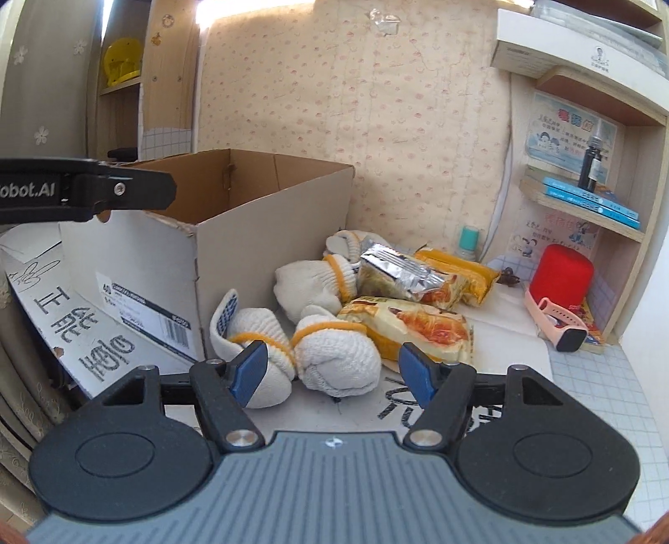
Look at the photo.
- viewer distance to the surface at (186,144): 57 centimetres.
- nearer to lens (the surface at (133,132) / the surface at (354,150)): The surface at (354,150).
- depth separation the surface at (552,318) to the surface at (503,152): 8 centimetres.
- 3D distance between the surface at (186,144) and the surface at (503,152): 60 centimetres.
